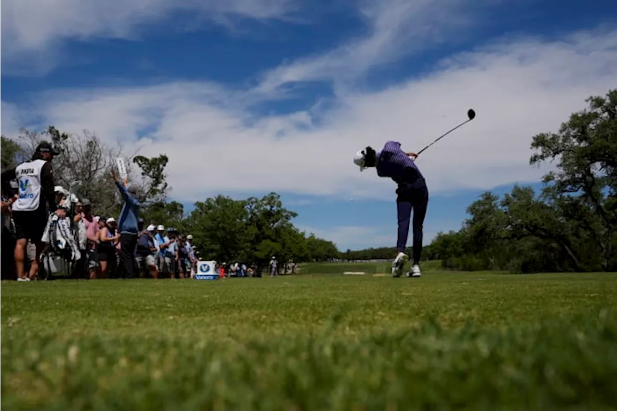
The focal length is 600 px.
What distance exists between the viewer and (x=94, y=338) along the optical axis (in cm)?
258

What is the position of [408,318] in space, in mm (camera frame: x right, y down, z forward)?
(581, 658, 3521)

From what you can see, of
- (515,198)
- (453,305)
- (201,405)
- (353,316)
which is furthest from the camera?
(515,198)

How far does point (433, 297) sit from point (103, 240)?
10901mm

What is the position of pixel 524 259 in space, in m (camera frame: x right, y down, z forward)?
(19.31, 4.88, 54.00)

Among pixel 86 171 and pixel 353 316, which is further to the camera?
pixel 86 171

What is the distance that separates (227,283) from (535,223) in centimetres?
4313

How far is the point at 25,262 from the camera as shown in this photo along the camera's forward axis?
1233 cm

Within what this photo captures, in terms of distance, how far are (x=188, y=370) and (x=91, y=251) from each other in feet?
45.7

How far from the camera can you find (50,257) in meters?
13.0

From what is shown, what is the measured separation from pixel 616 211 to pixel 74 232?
43015 mm

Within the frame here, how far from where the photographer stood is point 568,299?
4840 mm

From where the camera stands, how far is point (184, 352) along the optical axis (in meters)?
2.15

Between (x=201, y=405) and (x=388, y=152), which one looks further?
(x=388, y=152)

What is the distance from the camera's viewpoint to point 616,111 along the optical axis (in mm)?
46906

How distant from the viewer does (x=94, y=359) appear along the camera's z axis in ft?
6.64

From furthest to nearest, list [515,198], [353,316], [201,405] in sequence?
[515,198], [353,316], [201,405]

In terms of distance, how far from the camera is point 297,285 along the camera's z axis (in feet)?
28.2

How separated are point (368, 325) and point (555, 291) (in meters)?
3.80

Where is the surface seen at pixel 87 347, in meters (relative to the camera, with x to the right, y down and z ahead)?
(-0.83, 0.53, 2.26)

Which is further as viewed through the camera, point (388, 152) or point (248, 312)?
point (388, 152)

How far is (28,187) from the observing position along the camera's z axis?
9961 millimetres

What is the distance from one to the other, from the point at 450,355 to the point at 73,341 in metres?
1.50
